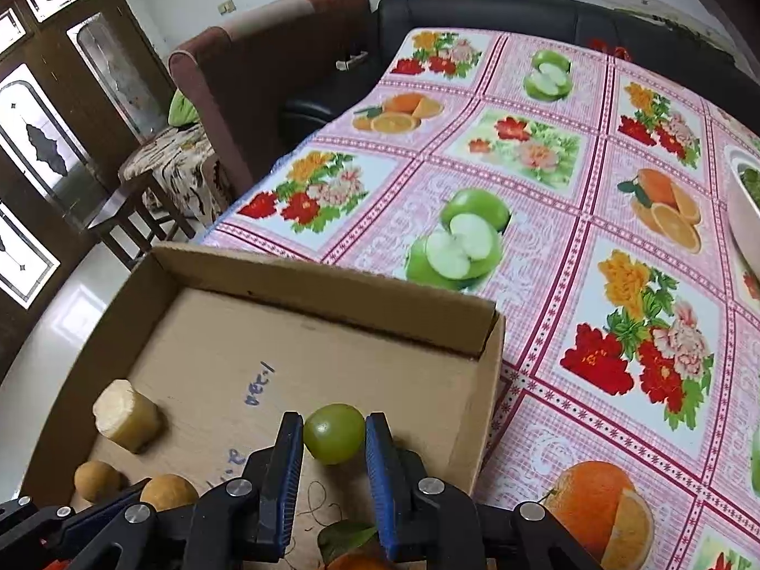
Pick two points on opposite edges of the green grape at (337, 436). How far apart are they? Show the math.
True size ≈ 2.2 cm
Edge pixels: (320, 408), (350, 457)
Apparent size = √((350 − 320)² + (457 − 408)²) = 57 px
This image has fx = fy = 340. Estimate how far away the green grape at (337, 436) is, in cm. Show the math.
Distance from the camera = focal length × true size ÷ apparent size = 340 × 2.2 ÷ 57 = 13.1 cm
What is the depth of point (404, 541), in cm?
6.6
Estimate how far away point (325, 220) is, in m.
0.22
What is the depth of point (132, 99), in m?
2.00
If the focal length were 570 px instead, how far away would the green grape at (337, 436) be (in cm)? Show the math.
Distance from the camera = focal length × true size ÷ apparent size = 570 × 2.2 ÷ 57 = 22.0 cm
